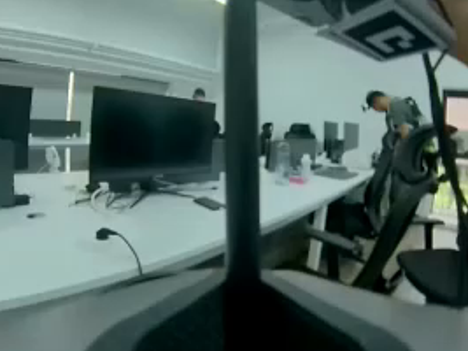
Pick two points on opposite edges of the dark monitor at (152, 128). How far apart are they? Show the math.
Real size: about 37.7 cm
Endpoints: (149, 180), (154, 96)
Size in the image = sqrt((154 - 149)^2 + (180 - 96)^2) = 84 px
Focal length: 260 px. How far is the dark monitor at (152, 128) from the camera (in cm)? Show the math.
Distance = focal length * real size / size in the image = 260 * 37.7 / 84 = 116.7 cm
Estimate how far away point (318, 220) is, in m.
1.538
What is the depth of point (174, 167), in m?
1.259
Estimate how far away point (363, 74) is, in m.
3.994
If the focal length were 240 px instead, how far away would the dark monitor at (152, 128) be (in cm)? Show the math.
Distance = focal length * real size / size in the image = 240 * 37.7 / 84 = 107.7 cm
